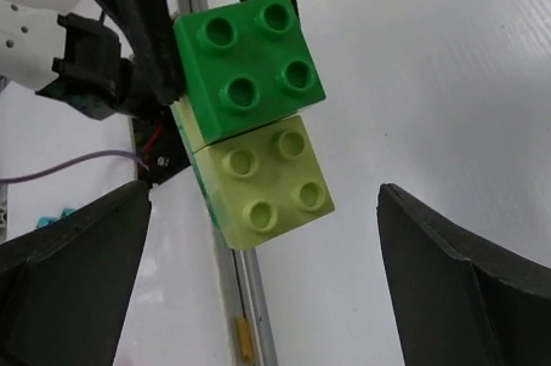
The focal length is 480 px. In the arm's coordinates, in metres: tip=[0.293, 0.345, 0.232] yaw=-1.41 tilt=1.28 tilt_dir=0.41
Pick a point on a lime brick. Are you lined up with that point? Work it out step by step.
Lime brick: at (265, 189)
Spot straight below the gripper: (261, 192)
Error right in the image ≈ 0.016 m
Error up in the image ≈ -0.004 m
Image right, in the arm's axes = (cos(yaw), sin(yaw)) = (cos(-1.41), sin(-1.41)) = (0.160, -0.987)
Image up, in the arm's axes = (-sin(yaw), cos(yaw)) = (0.987, 0.160)
Move = error right * image right + error up * image up = 0.016 * (0.160, -0.987) + (-0.004) * (0.987, 0.160) = (-0.001, -0.016) m
Goal = tip + move = (0.293, 0.345) + (-0.001, -0.016) = (0.292, 0.329) m
Length of the move = sqrt((-0.001)^2 + (-0.016)^2) = 0.016 m
Lined up (within 0.02 m)? 0.016 < 0.02, so yes
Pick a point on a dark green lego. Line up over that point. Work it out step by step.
Dark green lego: at (249, 68)
Spot straight below the gripper: (261, 192)
Error right in the image ≈ 0.022 m, after correcting for the viewing angle (in raw pixels, the point is left of the landing spot)
Error up in the image ≈ 0.025 m
Image right, in the arm's axes = (cos(yaw), sin(yaw)) = (cos(-1.41), sin(-1.41)) = (0.160, -0.987)
Image up, in the arm's axes = (-sin(yaw), cos(yaw)) = (0.987, 0.160)
Move = error right * image right + error up * image up = 0.022 * (0.160, -0.987) + 0.025 * (0.987, 0.160) = (0.028, -0.018) m
Goal = tip + move = (0.293, 0.345) + (0.028, -0.018) = (0.321, 0.327) m
Length of the move = sqrt(0.028^2 + (-0.018)^2) = 0.033 m
Already lined up (within 0.02 m)? 0.033 >= 0.02, so no
